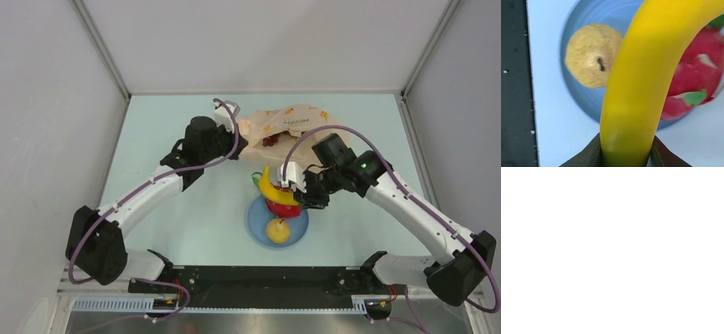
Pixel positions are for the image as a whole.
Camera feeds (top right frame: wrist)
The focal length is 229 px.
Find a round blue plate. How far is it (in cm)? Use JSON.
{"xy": [574, 19], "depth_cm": 28.4}
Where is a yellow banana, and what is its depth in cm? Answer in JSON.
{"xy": [652, 56], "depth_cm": 9.6}
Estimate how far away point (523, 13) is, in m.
0.297
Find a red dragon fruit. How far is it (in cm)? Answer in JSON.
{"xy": [699, 70], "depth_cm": 21.6}
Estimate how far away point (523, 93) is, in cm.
31.6
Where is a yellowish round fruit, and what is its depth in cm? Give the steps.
Pixel: (592, 55)
Edge pixels: (579, 83), (602, 23)
Span in pixels = √((602 - 579)² + (83 - 23)²) = 64 px
Real span ≈ 6.8 cm
Depth = focal length · real span / span in pixels = 229 · 6.8 / 64 = 24.3 cm
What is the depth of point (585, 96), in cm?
30.1
